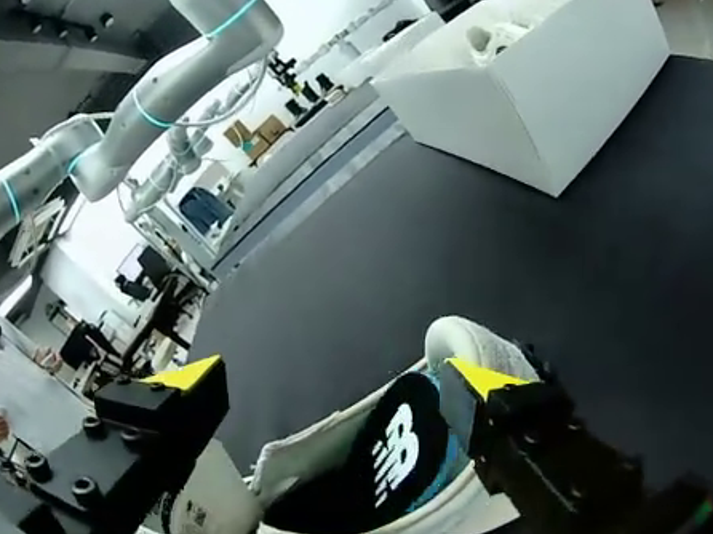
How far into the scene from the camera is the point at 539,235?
26.1cm

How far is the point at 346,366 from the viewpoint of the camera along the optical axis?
32.6 cm

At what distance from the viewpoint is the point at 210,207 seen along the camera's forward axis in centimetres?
329.7

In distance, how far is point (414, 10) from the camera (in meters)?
3.39

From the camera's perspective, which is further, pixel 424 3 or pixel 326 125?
pixel 424 3

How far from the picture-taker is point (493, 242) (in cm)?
29.9

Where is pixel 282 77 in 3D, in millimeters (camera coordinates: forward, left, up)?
(1510, 377, 977)

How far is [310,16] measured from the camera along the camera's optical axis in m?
3.31

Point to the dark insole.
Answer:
(395, 451)

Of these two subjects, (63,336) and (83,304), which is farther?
(83,304)

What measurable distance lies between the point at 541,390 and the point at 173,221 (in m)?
2.11

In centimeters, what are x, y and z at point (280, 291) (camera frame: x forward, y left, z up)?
(56.7, 13.0, -4.4)

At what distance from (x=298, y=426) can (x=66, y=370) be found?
5.11 metres

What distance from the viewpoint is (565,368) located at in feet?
0.58

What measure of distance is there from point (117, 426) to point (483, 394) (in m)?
0.10

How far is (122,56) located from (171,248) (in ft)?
9.60

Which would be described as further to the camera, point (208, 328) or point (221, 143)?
point (221, 143)

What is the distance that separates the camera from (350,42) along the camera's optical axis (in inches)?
133.33
